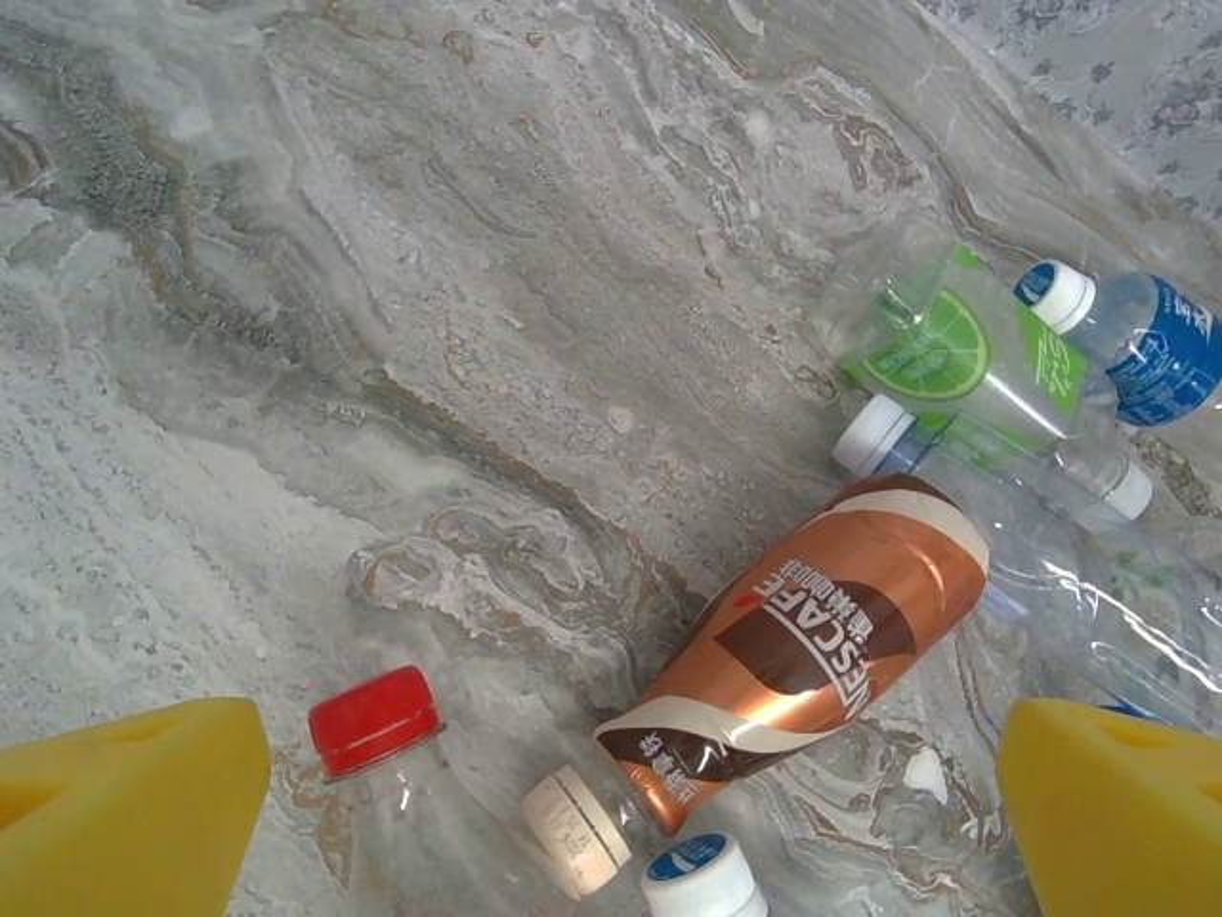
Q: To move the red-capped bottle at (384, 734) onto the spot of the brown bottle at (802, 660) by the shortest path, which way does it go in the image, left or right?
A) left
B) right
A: B)
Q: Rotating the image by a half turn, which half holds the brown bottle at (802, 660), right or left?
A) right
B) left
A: B)
